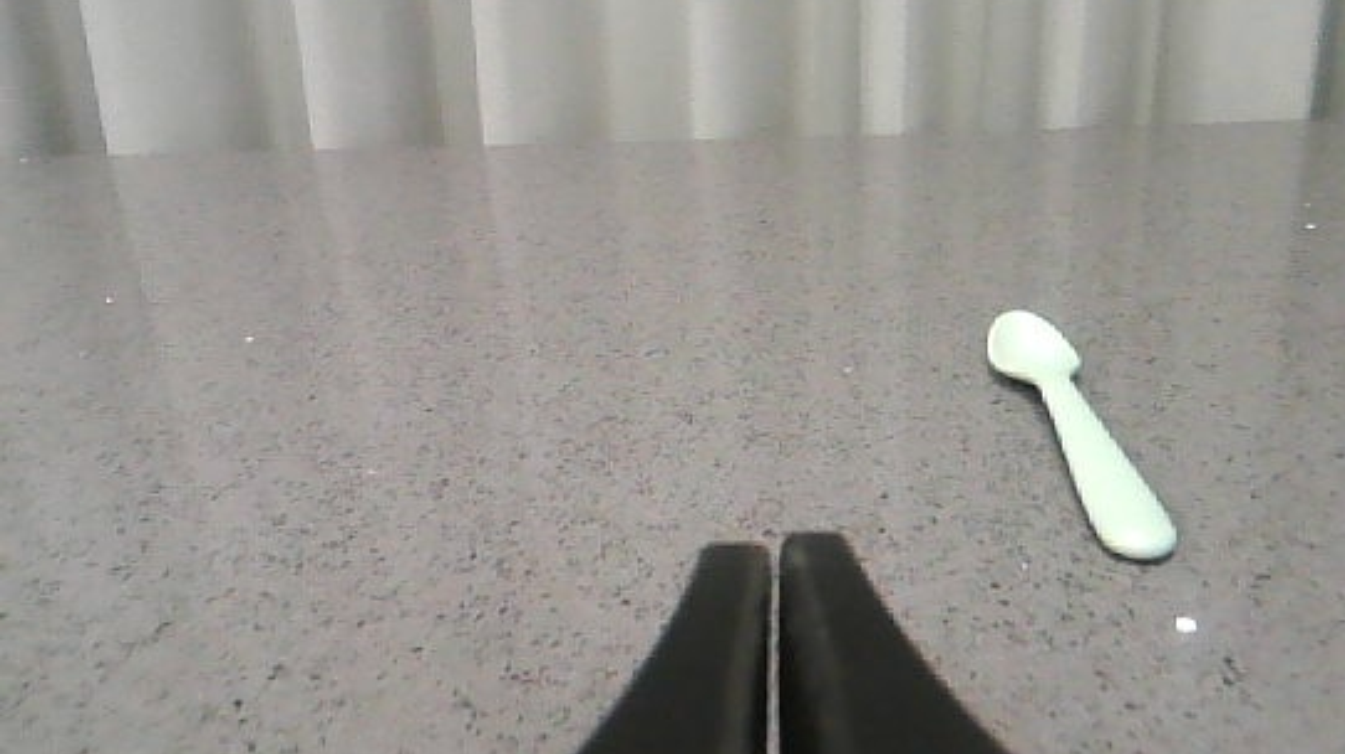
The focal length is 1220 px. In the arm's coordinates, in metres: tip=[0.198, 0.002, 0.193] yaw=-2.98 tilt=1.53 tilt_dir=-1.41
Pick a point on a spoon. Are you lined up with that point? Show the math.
Spoon: at (1028, 350)
Spot straight below the gripper: below the image
Error right in the image ≈ 0.100 m
Error up in the image ≈ 0.309 m
Image right, in the arm's axes = (cos(yaw), sin(yaw)) = (cos(-2.98), sin(-2.98)) = (-0.987, -0.161)
Image up, in the arm's axes = (-sin(yaw), cos(yaw)) = (0.161, -0.987)
Move = error right × image right + error up × image up = 0.100 × (-0.987, -0.161) + 0.309 × (0.161, -0.987) = (-0.049, -0.321) m
Target = tip + move = (0.198, 0.002) + (-0.049, -0.321) = (0.149, -0.319) m
Length of the move = √((-0.049)² + (-0.321)²) = 0.325 m
Lined up (within 0.02 m)? 0.325 ≥ 0.02, so no
